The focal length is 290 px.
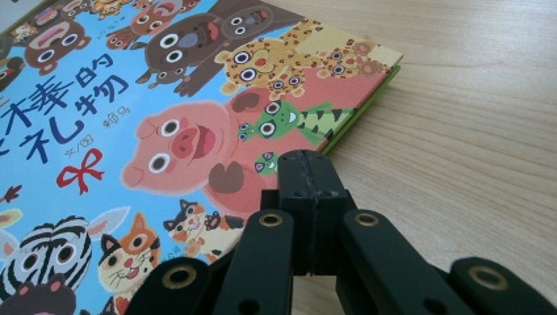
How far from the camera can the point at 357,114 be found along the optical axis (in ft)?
0.457

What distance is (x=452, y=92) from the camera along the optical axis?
139 mm

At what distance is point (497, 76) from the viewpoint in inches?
5.45

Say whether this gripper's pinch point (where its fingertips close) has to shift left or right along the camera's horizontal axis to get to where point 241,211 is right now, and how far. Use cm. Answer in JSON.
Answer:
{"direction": "left", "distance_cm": 2.2}

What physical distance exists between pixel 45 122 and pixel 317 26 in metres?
0.193

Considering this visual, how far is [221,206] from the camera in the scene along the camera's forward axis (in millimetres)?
108

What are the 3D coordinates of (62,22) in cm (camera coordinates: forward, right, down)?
(26.9, -20.5, -12.8)

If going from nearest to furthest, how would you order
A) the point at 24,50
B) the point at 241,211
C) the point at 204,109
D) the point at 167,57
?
the point at 241,211 → the point at 204,109 → the point at 167,57 → the point at 24,50

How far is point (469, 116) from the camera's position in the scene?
13.1 centimetres

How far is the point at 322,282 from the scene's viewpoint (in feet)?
0.358

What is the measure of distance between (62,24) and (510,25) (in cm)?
35.3

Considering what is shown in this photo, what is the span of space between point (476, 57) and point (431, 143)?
0.060m

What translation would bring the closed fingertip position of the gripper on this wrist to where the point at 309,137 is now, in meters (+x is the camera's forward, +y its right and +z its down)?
(0.008, 0.004, -0.015)

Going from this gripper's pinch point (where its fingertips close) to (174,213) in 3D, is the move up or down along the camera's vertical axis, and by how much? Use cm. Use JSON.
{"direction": "down", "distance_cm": 1.9}

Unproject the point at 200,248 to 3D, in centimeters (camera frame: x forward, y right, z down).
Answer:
(9.8, -2.7, 3.2)

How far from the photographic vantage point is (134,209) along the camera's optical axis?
0.453 feet

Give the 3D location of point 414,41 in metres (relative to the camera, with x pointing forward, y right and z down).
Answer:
(0.163, 0.078, -0.067)

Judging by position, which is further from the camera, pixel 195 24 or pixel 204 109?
pixel 195 24

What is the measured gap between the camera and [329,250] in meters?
0.076

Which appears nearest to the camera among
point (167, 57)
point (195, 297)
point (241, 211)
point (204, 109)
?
point (195, 297)

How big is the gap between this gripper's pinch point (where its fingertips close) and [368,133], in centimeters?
4.8

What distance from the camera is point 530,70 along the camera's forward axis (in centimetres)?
13.6

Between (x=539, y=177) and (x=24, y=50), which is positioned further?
(x=24, y=50)

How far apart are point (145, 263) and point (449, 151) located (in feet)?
0.438

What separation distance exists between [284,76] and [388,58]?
0.055 meters

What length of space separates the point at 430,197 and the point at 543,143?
5.2 centimetres

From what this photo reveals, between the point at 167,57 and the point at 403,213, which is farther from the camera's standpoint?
the point at 167,57
